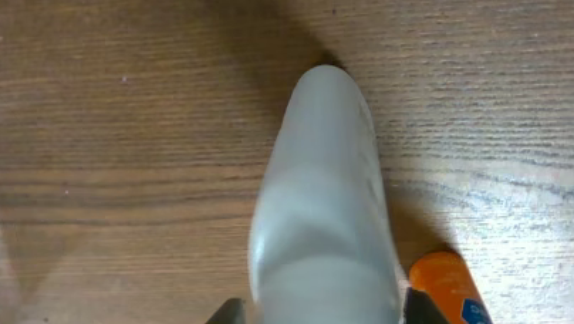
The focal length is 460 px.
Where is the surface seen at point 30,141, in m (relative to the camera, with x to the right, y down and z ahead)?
(-0.107, -0.009, 0.196)

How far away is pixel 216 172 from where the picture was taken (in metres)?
0.197

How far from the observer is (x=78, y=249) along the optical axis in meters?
0.219

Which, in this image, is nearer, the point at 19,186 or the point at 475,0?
the point at 475,0

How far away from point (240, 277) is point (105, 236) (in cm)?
6.5

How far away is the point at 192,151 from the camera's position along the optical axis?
7.62 inches

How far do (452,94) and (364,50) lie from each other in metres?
0.039

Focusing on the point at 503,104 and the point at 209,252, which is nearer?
the point at 503,104

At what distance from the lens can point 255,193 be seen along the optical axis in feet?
0.657

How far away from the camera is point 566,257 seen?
8.11 inches

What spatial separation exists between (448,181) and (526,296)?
3.03 inches

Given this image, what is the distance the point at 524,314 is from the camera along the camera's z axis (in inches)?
8.72

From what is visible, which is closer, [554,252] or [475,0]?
[475,0]

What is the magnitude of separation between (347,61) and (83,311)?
0.180 meters

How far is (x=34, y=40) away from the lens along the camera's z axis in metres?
0.178

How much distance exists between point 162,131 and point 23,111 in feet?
0.187

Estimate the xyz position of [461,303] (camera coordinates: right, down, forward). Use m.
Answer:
(0.068, 0.056, 0.179)

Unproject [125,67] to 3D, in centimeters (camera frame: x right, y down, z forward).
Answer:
(-6.2, -3.7, 18.0)

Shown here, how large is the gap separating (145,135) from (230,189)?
4.2cm

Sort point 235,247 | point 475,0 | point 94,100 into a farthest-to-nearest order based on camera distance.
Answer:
point 235,247, point 94,100, point 475,0

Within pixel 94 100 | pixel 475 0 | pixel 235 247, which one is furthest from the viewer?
pixel 235 247

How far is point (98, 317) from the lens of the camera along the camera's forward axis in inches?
9.36

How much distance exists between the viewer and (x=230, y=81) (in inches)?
7.07
